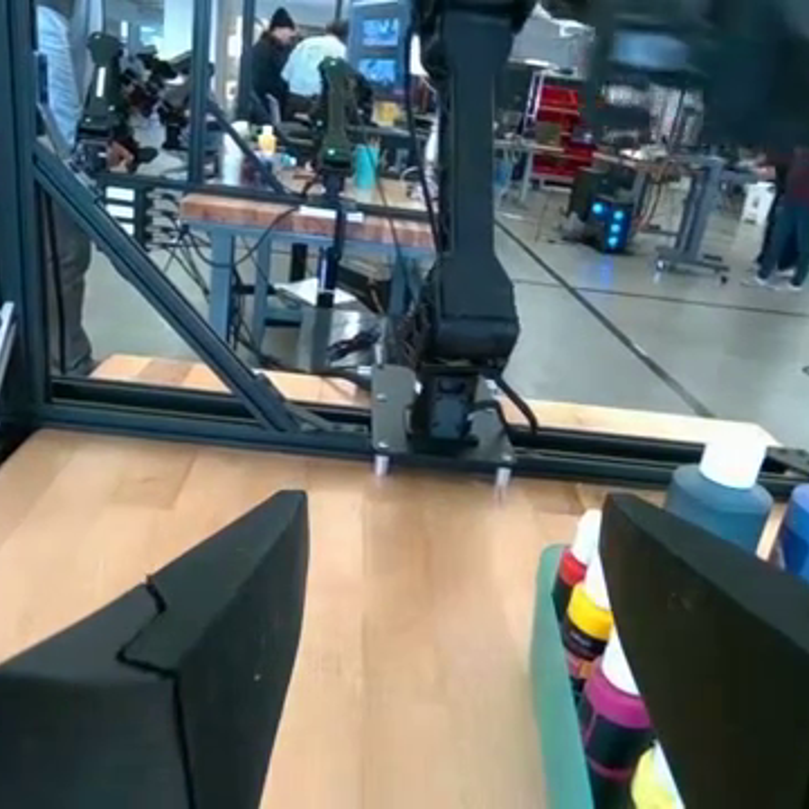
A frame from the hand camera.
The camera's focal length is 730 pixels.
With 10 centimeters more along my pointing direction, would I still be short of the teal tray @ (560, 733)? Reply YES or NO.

YES.

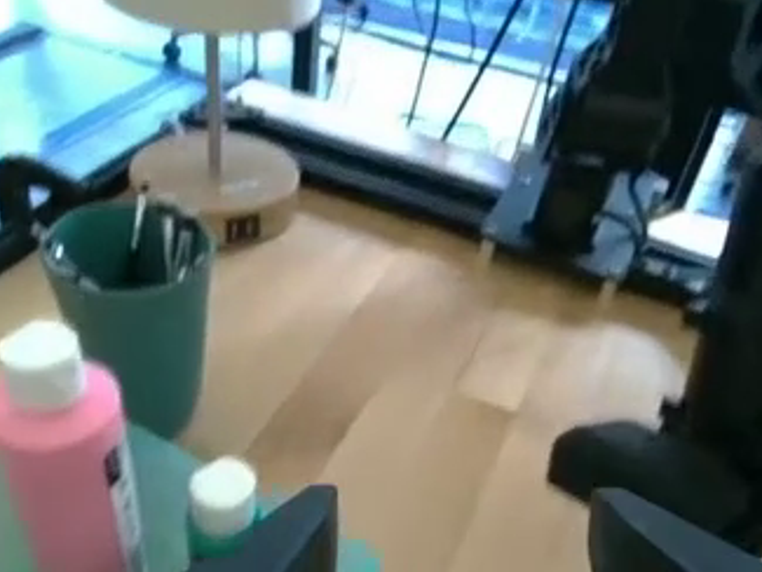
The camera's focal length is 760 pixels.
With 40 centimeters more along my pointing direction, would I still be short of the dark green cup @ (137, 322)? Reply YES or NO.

NO.

